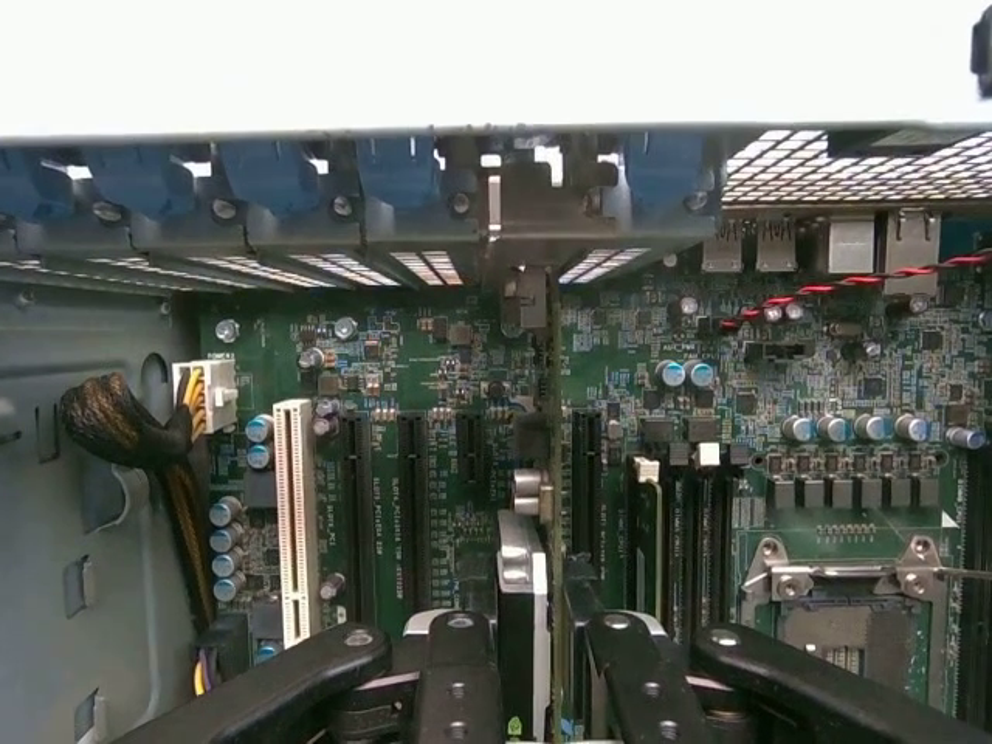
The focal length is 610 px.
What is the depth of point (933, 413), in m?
0.218
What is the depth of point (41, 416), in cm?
14.9
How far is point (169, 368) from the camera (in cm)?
20.6
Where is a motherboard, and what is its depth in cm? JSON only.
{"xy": [755, 473], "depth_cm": 22.0}
